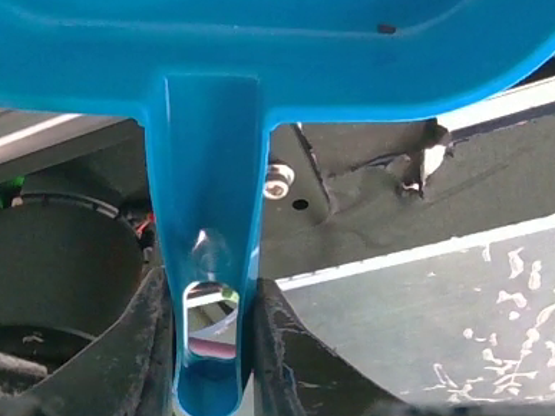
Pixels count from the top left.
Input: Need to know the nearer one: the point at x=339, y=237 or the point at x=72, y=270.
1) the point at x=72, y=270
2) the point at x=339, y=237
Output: 1) the point at x=72, y=270
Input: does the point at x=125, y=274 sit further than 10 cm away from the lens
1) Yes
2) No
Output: 1) Yes
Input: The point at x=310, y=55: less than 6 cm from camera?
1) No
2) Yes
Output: 1) No
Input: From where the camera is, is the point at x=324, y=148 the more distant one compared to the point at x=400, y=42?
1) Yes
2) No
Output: 1) Yes
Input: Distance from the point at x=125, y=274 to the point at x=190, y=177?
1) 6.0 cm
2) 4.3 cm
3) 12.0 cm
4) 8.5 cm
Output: 3) 12.0 cm
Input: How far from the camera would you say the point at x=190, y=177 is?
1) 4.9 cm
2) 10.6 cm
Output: 2) 10.6 cm
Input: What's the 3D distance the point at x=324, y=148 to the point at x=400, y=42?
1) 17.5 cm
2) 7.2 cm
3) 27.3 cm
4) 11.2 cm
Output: 4) 11.2 cm
